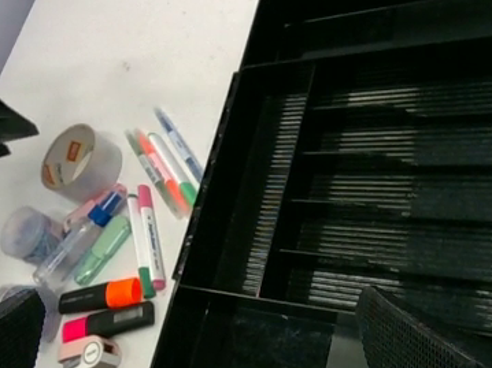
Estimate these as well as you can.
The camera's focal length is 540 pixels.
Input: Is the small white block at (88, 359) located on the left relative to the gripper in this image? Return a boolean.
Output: True
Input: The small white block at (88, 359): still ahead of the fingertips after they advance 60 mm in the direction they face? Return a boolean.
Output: True
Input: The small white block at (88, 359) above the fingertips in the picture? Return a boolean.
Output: False.
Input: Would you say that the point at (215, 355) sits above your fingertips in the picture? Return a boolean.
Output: False.
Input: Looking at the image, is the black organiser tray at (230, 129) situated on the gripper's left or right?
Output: Right.
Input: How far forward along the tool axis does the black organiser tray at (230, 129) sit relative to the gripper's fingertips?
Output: 11.5 in.
